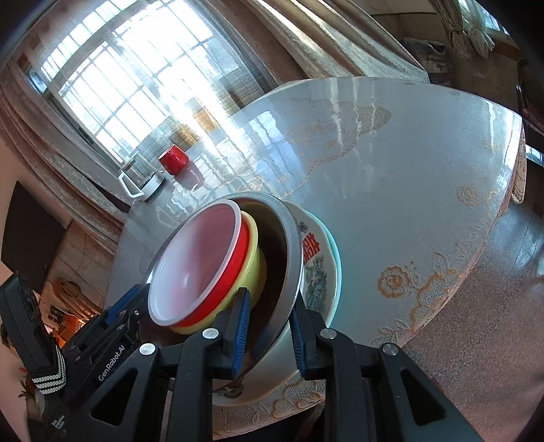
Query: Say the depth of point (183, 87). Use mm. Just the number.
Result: 860
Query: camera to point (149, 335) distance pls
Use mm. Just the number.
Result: 150
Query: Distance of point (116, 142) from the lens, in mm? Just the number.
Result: 1081
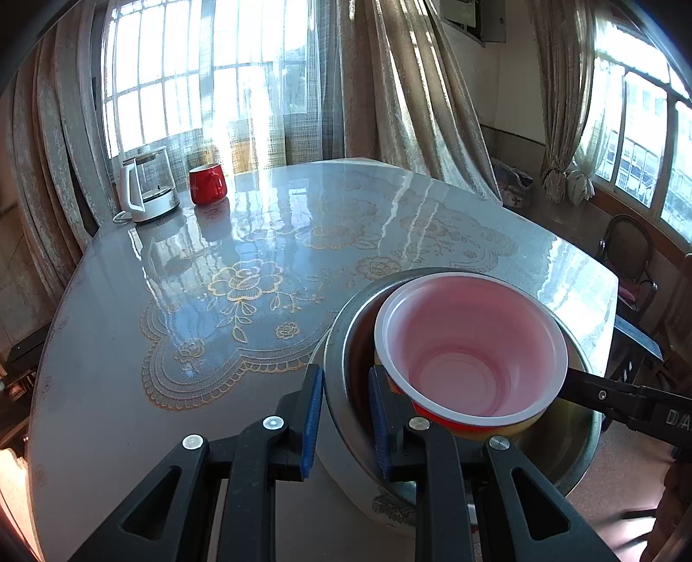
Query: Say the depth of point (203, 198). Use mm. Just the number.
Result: 509
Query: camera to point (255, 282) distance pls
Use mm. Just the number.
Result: 295
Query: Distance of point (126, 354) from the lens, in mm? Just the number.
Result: 203
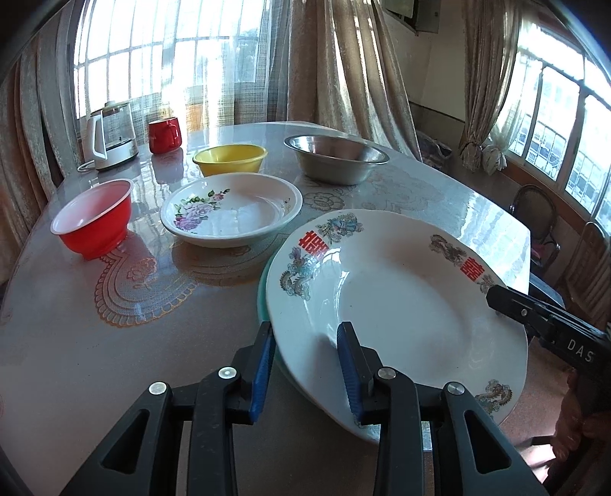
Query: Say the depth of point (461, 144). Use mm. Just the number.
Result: 1571
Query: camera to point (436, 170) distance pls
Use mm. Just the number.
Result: 549
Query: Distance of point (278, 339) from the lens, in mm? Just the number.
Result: 103
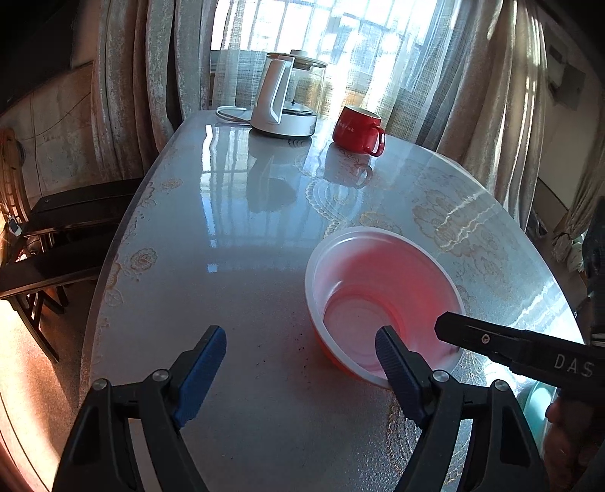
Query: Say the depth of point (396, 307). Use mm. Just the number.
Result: 178
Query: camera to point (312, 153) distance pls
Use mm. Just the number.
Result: 367
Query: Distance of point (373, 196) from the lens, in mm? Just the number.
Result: 311
